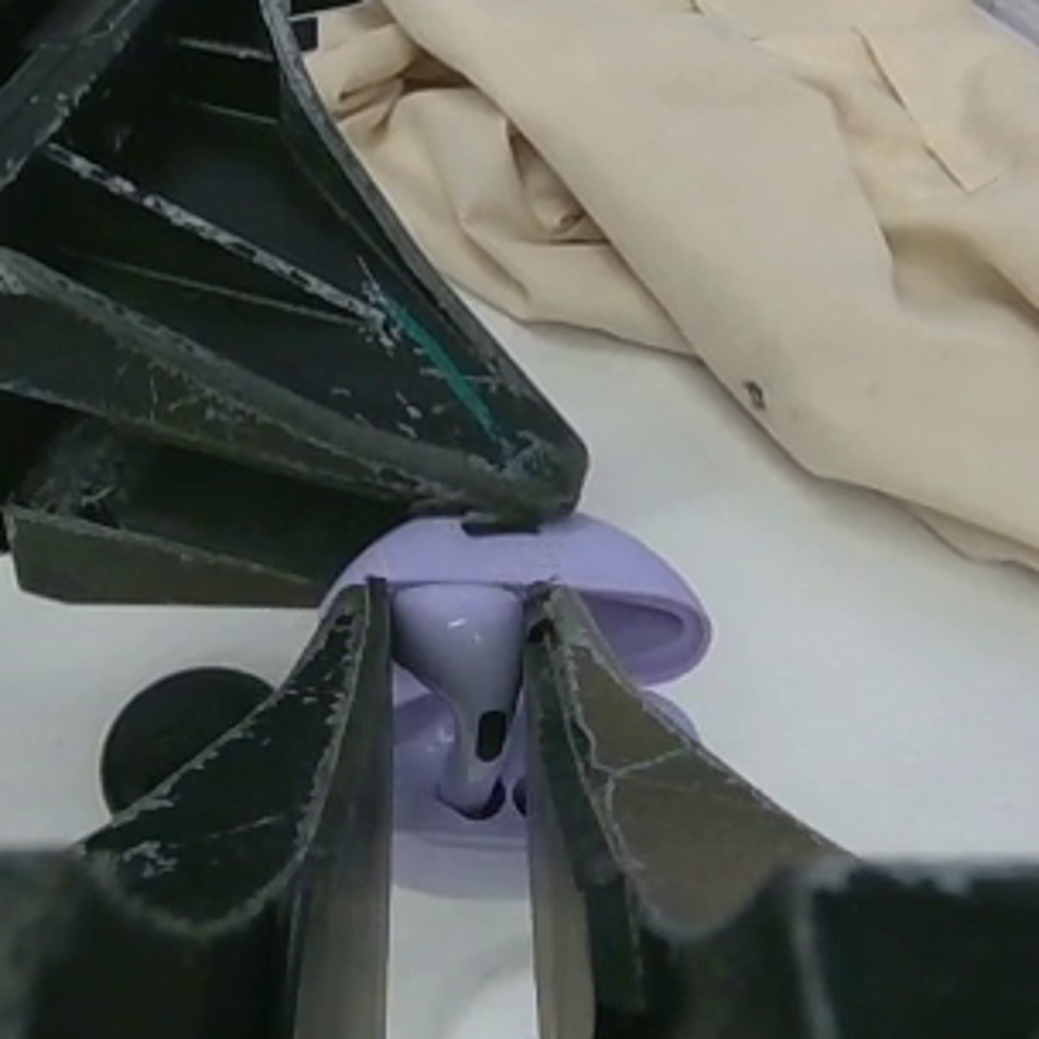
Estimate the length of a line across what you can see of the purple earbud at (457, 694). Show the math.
Physical span ≈ 2.7 cm
Edges: (457, 586), (457, 808)
Apparent span = 808 − 586 = 222 px
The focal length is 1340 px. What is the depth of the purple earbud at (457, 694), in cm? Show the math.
Distance = focal length × physical span ÷ apparent span = 1340 × 2.7 ÷ 222 = 16.3 cm
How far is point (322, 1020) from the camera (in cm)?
6.3
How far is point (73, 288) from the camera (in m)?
0.152
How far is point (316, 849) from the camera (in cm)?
7.8
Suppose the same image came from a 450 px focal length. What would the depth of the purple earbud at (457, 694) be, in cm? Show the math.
Distance = focal length × physical span ÷ apparent span = 450 × 2.7 ÷ 222 = 5.5 cm
